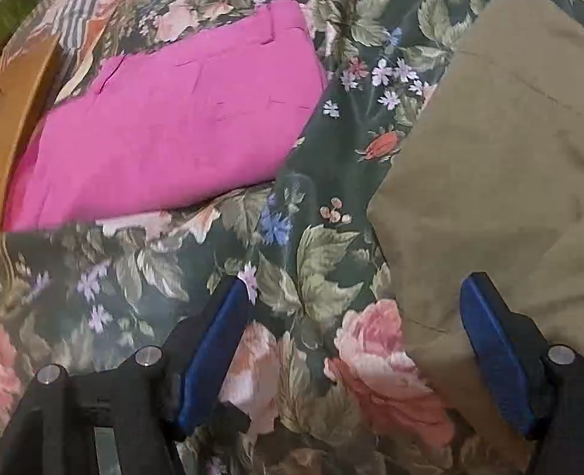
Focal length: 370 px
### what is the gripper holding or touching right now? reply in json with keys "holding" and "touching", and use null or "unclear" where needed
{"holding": null, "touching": "unclear"}

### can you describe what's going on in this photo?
a few pieces of clothing or cloth are laid out on a dark floral fabric, with a bright pink one at the upper left and an olive-khaki one on the right. two dark gripper fingers with blue pads come in from the bottom of the view. there's also a bit of something brown at the left edge.

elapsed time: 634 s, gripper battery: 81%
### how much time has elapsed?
634 s

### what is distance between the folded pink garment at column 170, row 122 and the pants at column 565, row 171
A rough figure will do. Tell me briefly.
Straight line: 221mm.

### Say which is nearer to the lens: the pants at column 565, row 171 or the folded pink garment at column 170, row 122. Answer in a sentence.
It looks like the pants is nearer.

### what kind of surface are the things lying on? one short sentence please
they're lying on a dark green fabric printed with pink roses, leaves and small flowers.

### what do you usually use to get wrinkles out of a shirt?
an iron or a steamer

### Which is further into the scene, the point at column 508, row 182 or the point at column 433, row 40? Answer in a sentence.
The point at column 433, row 40 is the farther one.

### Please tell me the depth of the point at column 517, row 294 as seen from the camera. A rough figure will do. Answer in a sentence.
It's 106mm away.

